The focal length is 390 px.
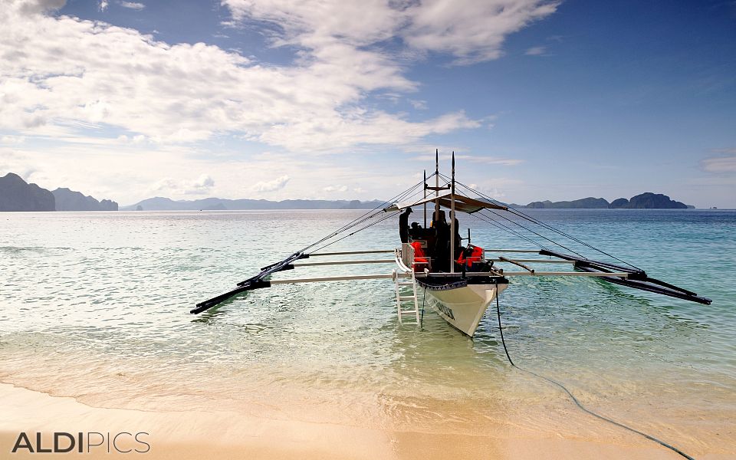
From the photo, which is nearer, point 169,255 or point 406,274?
point 406,274

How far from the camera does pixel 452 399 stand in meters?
6.91

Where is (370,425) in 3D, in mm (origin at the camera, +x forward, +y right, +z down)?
(6000, 41, 2975)

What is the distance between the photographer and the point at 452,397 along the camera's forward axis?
700 centimetres

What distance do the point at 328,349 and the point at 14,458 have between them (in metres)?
5.97

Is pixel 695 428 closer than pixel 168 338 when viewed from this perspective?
Yes

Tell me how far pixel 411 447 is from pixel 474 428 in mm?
1152

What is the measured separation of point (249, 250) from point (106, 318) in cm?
2379

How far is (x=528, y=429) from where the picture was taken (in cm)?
587

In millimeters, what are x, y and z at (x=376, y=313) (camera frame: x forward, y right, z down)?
(13492, 302, 2879)

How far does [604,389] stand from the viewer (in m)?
7.41

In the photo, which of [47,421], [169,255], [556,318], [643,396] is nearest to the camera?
[47,421]

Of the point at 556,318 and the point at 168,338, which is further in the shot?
the point at 556,318

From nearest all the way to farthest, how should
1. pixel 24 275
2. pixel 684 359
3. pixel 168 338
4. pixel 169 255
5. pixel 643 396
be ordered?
pixel 643 396
pixel 684 359
pixel 168 338
pixel 24 275
pixel 169 255

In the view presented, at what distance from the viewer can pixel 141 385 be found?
7.52 metres

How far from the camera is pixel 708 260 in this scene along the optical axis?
2723 cm

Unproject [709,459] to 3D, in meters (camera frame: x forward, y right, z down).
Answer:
(5.13, 4.45, 2.99)

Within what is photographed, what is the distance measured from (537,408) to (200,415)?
217 inches

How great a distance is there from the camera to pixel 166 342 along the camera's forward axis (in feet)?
33.7

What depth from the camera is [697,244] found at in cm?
3841

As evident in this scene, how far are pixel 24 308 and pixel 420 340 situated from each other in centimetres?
1392

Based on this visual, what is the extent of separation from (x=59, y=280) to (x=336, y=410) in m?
20.0

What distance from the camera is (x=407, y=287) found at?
714 inches
